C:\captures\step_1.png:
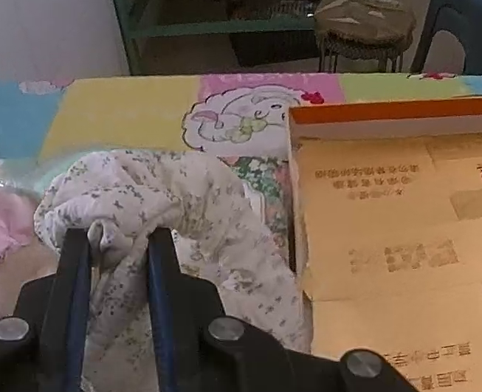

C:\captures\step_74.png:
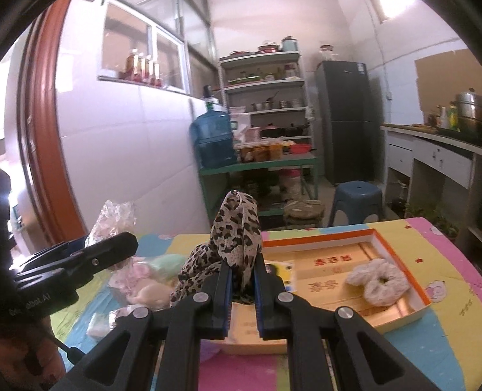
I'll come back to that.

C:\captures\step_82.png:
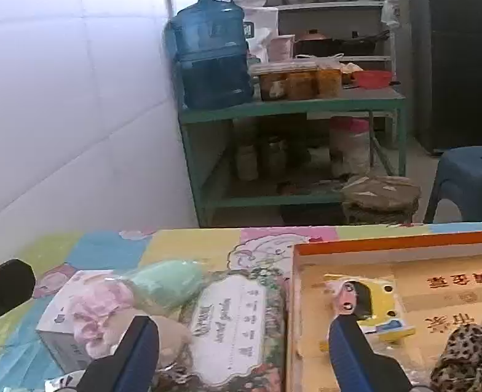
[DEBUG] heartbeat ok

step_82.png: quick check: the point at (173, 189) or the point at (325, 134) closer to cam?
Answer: point at (173, 189)
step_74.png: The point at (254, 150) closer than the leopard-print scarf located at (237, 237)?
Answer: No.
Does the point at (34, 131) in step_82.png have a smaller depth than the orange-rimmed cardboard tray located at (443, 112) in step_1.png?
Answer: No.
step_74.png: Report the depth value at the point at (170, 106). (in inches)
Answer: 39.9
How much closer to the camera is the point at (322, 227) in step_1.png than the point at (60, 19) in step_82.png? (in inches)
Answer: 15.3
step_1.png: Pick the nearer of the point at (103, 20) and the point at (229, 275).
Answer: point at (229, 275)
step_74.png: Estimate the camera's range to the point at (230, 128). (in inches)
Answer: 52.0
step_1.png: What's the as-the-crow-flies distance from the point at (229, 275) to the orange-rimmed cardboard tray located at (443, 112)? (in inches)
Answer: 10.1
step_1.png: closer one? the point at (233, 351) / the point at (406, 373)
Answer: point at (233, 351)
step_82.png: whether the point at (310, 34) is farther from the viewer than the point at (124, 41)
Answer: Yes.
